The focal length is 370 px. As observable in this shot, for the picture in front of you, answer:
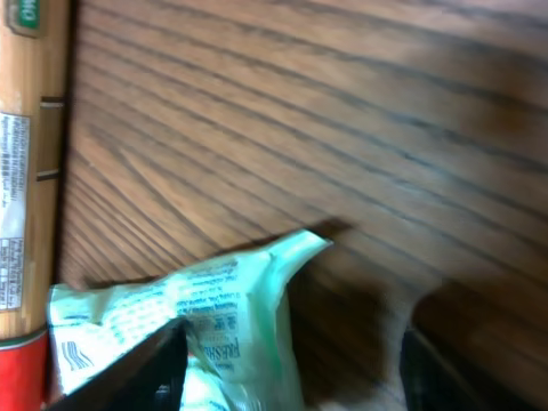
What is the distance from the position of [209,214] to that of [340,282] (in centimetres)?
4.8

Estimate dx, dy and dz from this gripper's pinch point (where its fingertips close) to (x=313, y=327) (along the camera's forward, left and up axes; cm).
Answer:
(1.5, -0.7, -0.2)

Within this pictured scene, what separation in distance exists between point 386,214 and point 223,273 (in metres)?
0.044

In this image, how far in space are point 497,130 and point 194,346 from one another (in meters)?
0.089

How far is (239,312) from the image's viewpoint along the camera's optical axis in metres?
0.090

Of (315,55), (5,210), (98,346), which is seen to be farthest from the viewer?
(5,210)

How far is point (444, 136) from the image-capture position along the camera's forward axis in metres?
0.084

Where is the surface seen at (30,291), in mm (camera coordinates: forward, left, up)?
(162, 104, -37)

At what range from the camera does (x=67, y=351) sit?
13.1 centimetres

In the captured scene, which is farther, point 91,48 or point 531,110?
point 91,48

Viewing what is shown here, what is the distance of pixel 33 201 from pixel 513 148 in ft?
0.533

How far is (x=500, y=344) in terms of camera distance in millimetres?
85

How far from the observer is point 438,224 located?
8.8 cm

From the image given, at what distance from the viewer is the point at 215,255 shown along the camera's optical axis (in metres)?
0.124

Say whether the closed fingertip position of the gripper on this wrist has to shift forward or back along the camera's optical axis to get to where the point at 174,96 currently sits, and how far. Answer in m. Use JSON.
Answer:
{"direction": "forward", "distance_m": 0.027}

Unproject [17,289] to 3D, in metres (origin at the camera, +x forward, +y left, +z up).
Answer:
(0.158, 0.106, -0.035)

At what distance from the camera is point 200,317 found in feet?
0.310

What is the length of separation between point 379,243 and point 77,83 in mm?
128

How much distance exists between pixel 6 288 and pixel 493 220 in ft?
0.582

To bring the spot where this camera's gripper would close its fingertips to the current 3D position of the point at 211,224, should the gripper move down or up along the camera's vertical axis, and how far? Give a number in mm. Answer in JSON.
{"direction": "up", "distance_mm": 28}

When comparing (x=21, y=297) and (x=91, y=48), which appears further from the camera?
(x=21, y=297)

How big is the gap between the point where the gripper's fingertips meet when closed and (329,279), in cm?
2.0

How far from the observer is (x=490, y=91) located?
0.255ft

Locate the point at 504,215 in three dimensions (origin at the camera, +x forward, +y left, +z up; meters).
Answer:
(0.080, -0.052, -0.002)

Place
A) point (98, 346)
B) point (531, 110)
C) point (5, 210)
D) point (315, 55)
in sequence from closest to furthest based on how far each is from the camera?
1. point (531, 110)
2. point (315, 55)
3. point (98, 346)
4. point (5, 210)

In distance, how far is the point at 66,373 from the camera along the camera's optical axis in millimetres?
135

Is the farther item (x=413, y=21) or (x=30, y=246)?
(x=30, y=246)
